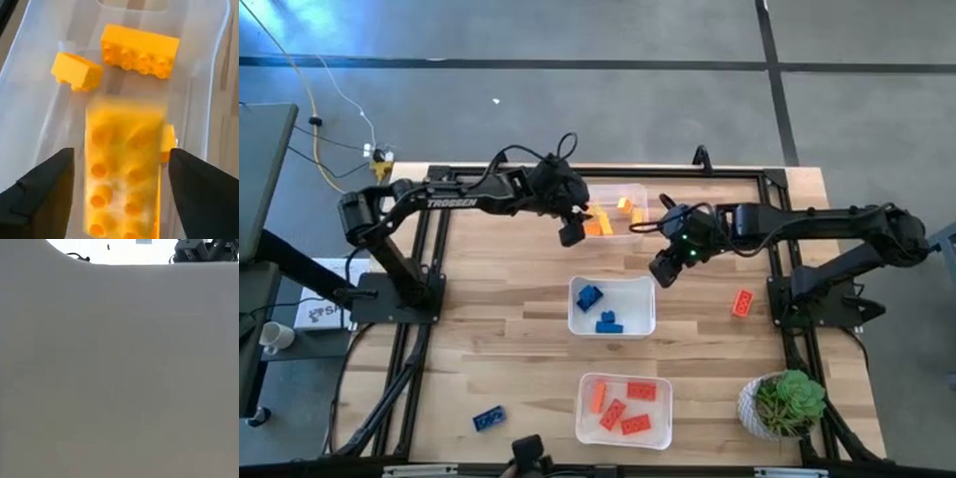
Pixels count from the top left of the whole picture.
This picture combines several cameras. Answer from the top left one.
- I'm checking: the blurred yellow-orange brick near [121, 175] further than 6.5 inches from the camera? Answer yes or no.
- No
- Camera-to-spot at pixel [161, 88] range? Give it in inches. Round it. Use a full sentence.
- The camera sees the spot at pixel [161, 88] at a depth of 10 inches.
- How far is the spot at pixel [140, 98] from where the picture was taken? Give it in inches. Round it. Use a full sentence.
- The spot at pixel [140, 98] has a depth from the camera of 10 inches.
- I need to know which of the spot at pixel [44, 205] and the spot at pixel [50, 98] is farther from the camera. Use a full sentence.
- In terms of distance to the camera, between the spot at pixel [44, 205] and the spot at pixel [50, 98] the larger belongs to the spot at pixel [50, 98].
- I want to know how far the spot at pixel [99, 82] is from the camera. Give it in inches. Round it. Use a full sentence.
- The spot at pixel [99, 82] has a depth from the camera of 10 inches.
